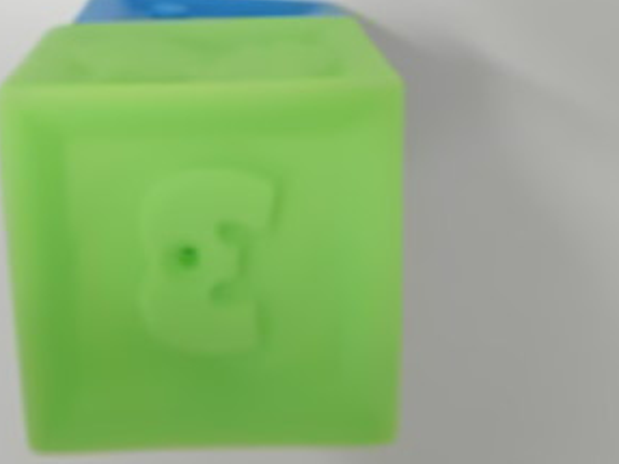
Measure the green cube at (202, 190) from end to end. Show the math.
True span ≈ 7.0 cm
Endpoints: (198, 20), (208, 445)
Span in the image = √((208 − 198)² + (445 − 20)²) = 425 px
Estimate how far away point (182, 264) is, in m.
0.153
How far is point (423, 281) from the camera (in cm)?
26.0
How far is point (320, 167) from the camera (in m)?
0.148
